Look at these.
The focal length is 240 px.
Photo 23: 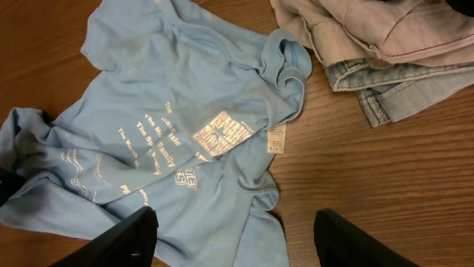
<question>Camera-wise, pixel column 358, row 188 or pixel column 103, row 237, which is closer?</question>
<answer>Pixel column 103, row 237.</answer>
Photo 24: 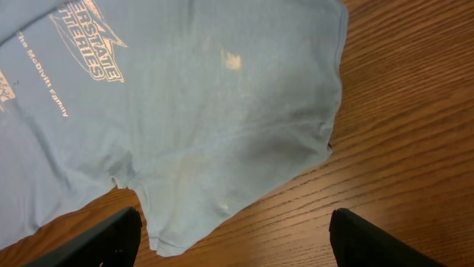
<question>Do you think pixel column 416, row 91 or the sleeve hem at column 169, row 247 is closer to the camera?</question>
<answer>Pixel column 416, row 91.</answer>
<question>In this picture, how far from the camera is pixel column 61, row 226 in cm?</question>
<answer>31.5 cm.</answer>
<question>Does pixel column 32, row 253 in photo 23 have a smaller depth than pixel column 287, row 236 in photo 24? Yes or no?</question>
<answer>No.</answer>
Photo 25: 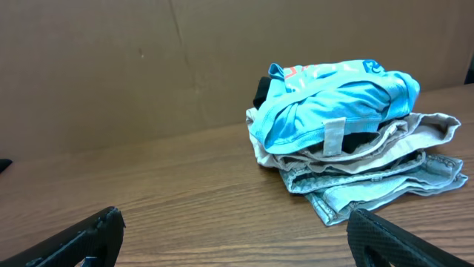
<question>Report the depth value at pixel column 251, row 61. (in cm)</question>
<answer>56.0 cm.</answer>
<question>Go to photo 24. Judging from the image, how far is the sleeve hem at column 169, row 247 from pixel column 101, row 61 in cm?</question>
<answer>21.5 cm.</answer>
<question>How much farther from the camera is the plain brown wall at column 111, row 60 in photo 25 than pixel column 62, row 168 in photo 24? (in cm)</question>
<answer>27.7 cm.</answer>
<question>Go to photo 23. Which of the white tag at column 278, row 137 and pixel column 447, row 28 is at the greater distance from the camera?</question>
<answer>The white tag at column 278, row 137.</answer>
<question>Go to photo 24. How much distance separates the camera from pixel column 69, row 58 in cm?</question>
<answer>24.7 cm.</answer>
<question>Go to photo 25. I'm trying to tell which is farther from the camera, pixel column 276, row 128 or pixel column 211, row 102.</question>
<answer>Pixel column 211, row 102.</answer>
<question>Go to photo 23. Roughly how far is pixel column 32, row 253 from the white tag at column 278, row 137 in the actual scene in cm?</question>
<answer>45.9 cm.</answer>
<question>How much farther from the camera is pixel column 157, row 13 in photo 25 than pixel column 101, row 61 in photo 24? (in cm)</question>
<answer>27.1 cm.</answer>
